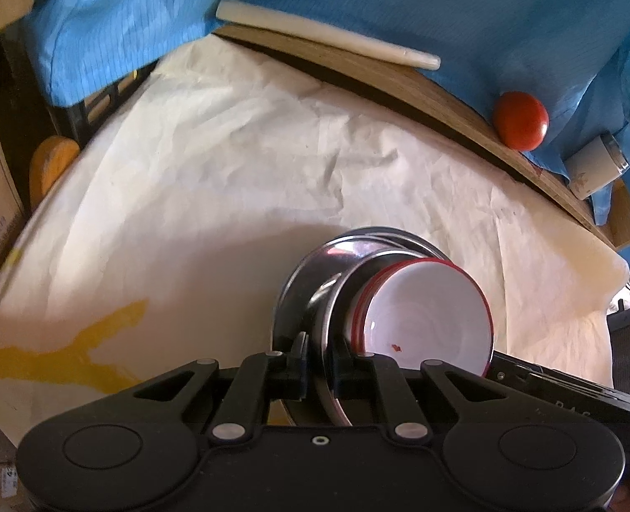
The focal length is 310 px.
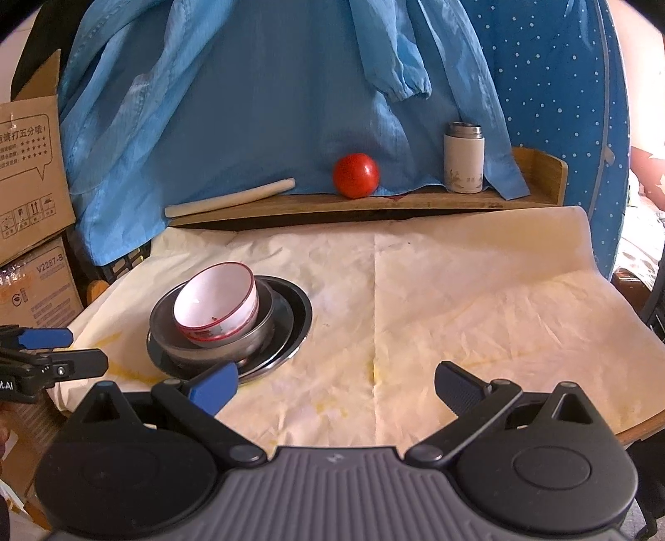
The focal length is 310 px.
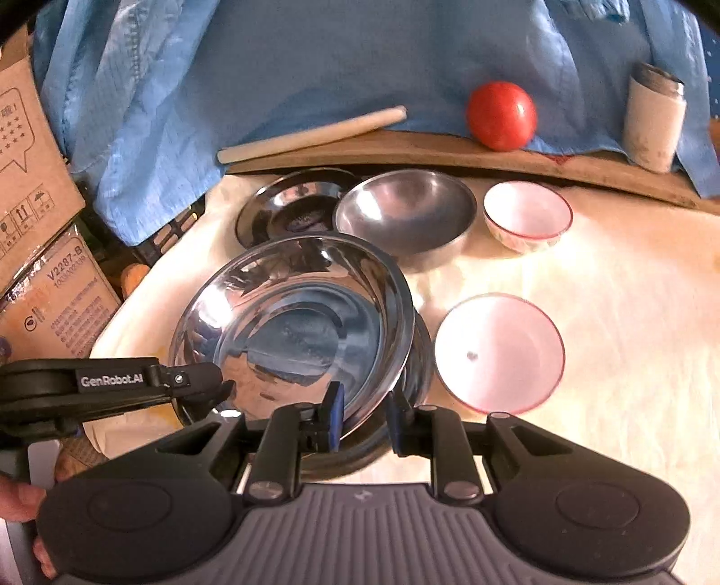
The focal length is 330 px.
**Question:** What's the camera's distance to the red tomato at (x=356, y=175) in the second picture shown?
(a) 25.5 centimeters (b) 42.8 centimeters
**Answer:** (b) 42.8 centimeters

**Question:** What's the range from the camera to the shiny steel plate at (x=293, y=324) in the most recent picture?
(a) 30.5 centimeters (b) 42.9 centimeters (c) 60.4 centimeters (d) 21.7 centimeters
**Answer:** (d) 21.7 centimeters

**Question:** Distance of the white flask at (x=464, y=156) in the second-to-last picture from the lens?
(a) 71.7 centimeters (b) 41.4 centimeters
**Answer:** (b) 41.4 centimeters

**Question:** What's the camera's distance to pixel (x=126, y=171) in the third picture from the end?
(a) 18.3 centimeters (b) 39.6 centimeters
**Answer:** (a) 18.3 centimeters

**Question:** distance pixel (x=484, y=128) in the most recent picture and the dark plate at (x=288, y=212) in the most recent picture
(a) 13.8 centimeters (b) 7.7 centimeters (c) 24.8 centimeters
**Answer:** (c) 24.8 centimeters

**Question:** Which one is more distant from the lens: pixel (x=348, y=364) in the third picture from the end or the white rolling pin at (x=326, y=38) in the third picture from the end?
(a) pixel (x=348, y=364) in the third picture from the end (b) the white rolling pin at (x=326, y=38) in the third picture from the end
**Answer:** (b) the white rolling pin at (x=326, y=38) in the third picture from the end

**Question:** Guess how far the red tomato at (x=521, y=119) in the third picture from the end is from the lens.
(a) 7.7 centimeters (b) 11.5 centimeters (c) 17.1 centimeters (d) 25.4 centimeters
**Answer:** (d) 25.4 centimeters

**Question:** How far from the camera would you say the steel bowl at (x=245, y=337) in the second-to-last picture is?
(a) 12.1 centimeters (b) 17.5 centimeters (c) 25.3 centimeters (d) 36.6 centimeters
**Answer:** (c) 25.3 centimeters

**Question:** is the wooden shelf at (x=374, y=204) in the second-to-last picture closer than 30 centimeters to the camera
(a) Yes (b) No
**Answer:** (b) No

